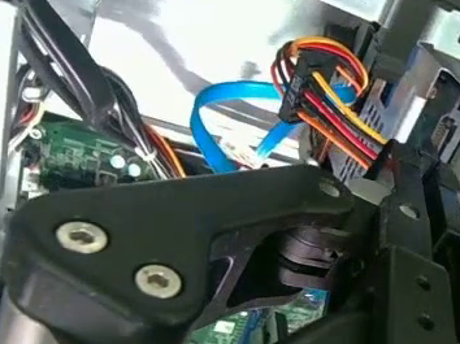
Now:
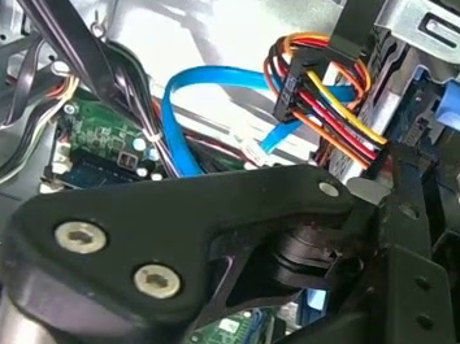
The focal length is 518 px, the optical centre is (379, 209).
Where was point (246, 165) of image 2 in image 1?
[241, 167]
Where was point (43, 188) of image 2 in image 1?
hidden
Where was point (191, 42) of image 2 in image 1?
[159, 50]
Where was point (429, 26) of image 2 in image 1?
out of view
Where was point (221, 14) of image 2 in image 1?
[188, 19]
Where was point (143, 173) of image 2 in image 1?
hidden
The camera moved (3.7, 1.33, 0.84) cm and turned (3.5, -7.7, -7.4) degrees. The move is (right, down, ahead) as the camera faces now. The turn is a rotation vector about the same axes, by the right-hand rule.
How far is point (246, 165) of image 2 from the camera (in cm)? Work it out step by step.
Match in image 1: (241, 167)
Lens distortion: small
With the camera's turn undone = (241, 167) rotated by (-3.5, 7.7, 7.4) degrees = (318, 187)
Shift in x = 318 − 246 = 72 px
Pixels from centre = 318 − 379 = -61 px
Depth = (focal length × move right − pixels from centre × move ahead) ÷ shift = (518 × 3.7 − (-61) × 0.84) ÷ 72 = (1916.6 − (-51.24)) ÷ 72 = 1967.84 ÷ 72 = 27.3 cm
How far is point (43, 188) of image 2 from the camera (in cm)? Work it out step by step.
Match in image 1: hidden, so can't triangulate
Depth by eye ≈ 30.7 cm
